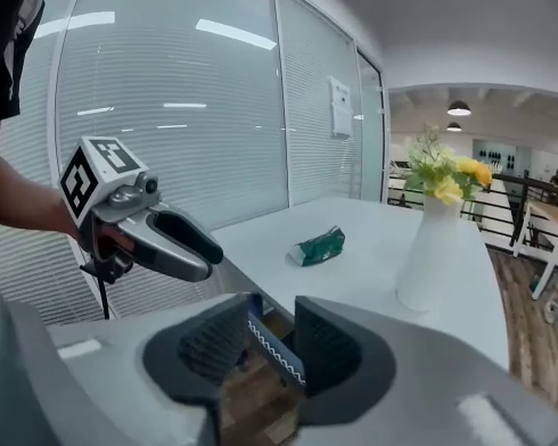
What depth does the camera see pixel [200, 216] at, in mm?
Roughly 762 millimetres from the viewpoint.
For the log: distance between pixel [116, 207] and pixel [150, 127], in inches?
Roughly 25.0 inches in a straight line.
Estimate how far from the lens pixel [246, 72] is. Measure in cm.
Around 69.8 centimetres.
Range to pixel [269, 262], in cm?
Approximately 53.1 centimetres.
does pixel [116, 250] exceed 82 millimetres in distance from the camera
Yes.
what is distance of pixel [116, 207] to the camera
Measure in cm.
Roughly 12.9 centimetres.
